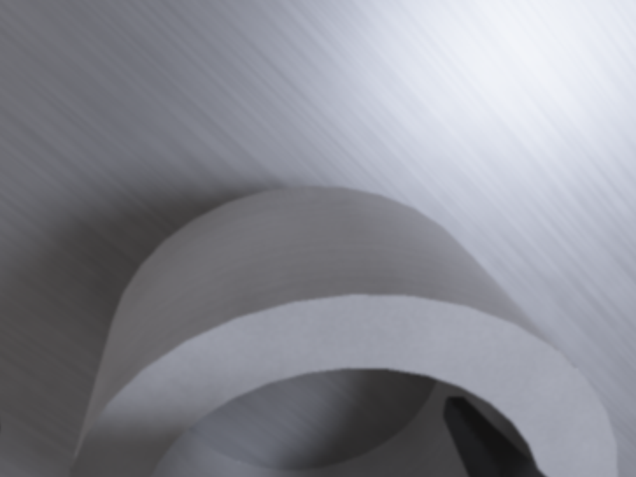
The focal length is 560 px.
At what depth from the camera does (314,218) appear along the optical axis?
11.3 centimetres

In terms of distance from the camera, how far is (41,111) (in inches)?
4.39

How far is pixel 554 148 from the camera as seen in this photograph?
0.137 meters

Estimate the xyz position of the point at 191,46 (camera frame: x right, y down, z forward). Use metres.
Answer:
(-0.026, -0.040, 0.112)

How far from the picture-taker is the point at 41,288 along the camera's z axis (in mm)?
129

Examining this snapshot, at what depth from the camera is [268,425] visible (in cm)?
15.9

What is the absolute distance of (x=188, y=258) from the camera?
112 mm

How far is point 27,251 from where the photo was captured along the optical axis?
4.89 inches

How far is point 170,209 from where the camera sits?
0.126m

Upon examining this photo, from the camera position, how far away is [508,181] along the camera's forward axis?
0.139 meters
